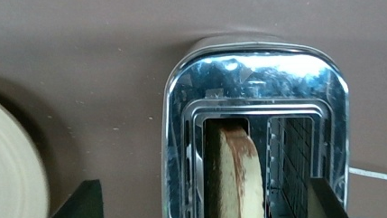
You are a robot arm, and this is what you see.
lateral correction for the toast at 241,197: right
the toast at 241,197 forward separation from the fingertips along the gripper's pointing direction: 7.5 centimeters
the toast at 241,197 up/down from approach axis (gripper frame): 4.7 centimeters down
